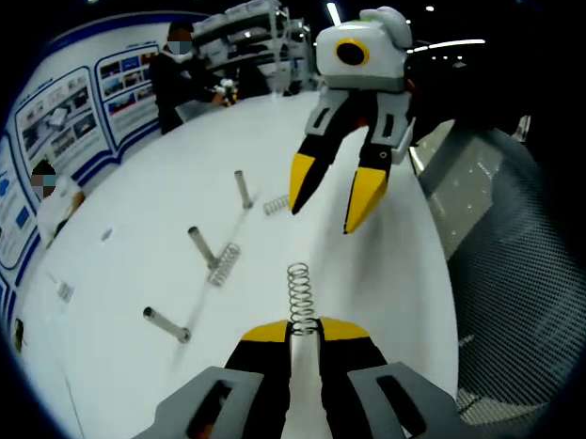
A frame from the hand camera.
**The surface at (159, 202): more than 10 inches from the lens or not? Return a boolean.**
true

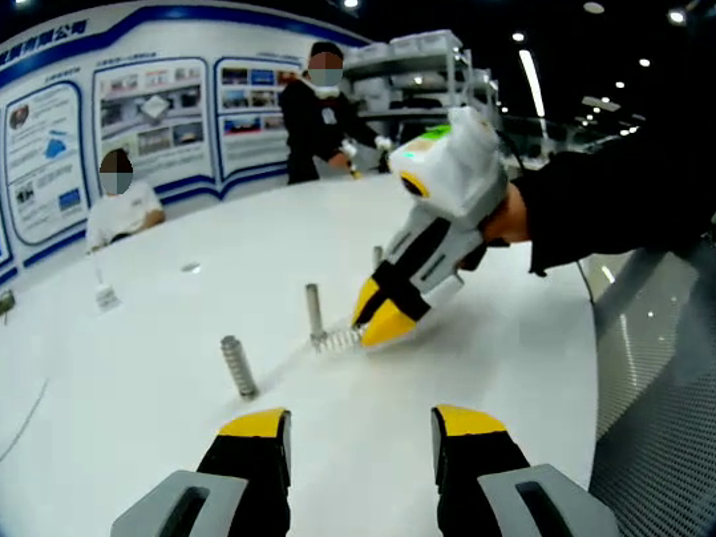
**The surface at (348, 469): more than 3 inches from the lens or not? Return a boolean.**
true

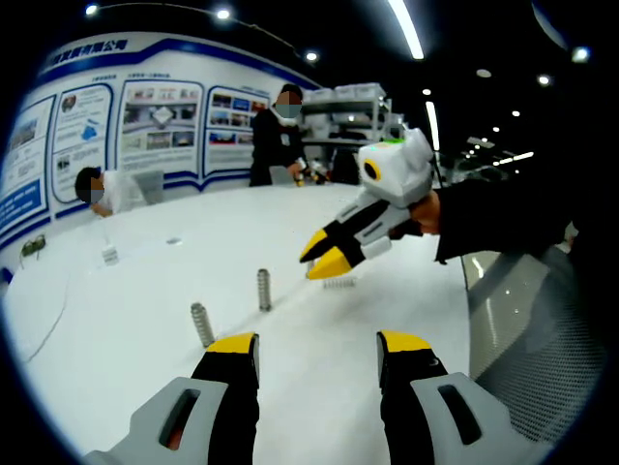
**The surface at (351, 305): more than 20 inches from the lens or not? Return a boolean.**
false

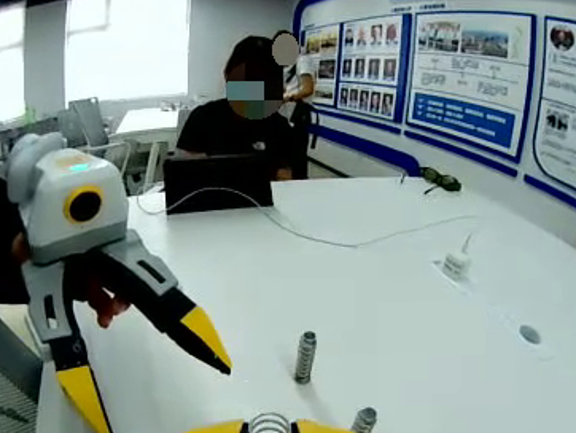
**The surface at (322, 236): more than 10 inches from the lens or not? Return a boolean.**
true

